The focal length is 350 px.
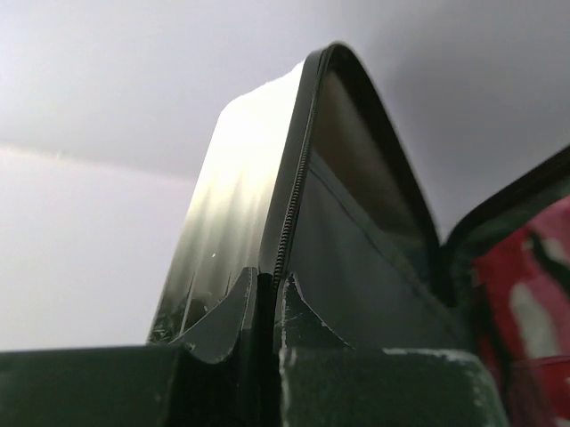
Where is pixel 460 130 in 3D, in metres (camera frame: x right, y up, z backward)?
(0.191, 0.097, -0.388)

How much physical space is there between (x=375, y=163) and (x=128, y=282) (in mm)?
368

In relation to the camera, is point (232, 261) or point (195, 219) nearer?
point (232, 261)

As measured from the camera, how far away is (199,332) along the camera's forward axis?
80 millimetres

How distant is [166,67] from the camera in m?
0.348

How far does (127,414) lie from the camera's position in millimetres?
30

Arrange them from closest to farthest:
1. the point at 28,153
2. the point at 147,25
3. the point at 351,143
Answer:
the point at 351,143, the point at 147,25, the point at 28,153

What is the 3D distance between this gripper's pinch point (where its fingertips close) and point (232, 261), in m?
0.025

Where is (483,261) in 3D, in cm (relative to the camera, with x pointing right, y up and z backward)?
(23.1, -5.4, -41.3)

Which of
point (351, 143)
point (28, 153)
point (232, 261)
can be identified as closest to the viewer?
point (232, 261)

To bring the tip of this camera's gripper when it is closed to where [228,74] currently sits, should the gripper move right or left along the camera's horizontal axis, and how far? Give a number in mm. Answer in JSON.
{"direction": "left", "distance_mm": 54}

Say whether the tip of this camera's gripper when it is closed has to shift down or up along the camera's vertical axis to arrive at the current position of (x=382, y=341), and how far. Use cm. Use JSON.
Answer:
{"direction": "down", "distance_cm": 6.6}

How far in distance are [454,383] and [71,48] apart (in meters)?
0.430

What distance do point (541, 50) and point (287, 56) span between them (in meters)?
0.216

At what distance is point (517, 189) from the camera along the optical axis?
1.221 feet

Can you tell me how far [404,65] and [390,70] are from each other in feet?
0.044

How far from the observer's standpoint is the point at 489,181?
481 mm

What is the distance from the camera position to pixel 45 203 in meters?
0.471

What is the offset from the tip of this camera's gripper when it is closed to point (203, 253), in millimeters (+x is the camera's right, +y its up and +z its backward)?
(-37, 5, -31)

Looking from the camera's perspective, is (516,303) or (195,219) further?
(516,303)

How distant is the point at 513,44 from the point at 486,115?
0.292 feet

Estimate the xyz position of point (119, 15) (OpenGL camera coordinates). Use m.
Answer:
(-0.149, 0.175, -0.299)

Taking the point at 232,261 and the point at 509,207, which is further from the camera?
the point at 509,207

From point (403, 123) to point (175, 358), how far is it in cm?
39.4

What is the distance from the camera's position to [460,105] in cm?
35.3

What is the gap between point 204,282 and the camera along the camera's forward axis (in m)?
0.169

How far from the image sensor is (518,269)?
36.5 centimetres
